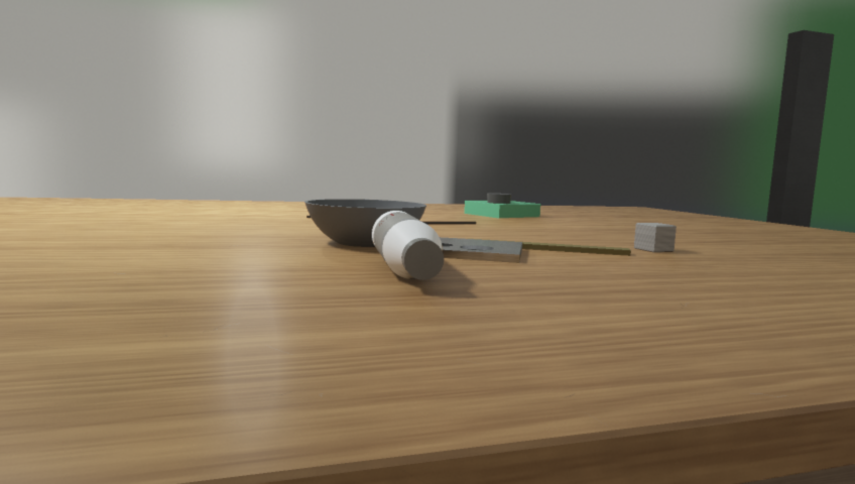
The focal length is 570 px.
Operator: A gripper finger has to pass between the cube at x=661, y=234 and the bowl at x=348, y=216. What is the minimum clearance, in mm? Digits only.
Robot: 261
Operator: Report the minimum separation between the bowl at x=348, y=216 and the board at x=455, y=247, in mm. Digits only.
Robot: 24
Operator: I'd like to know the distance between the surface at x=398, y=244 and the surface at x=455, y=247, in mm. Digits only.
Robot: 162
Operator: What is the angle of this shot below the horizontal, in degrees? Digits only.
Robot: 8
